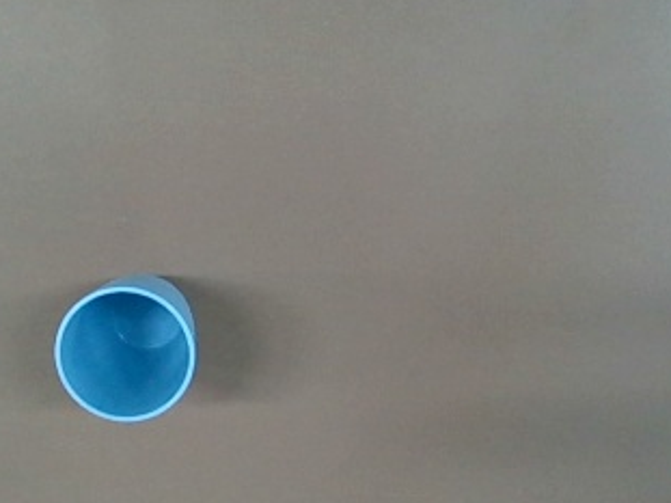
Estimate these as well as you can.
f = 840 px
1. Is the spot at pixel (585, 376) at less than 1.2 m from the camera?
Yes
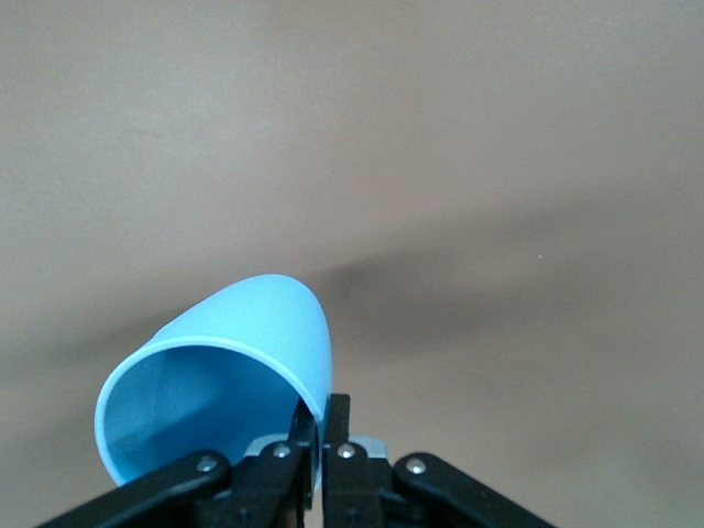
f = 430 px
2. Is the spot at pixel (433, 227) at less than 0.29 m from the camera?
No
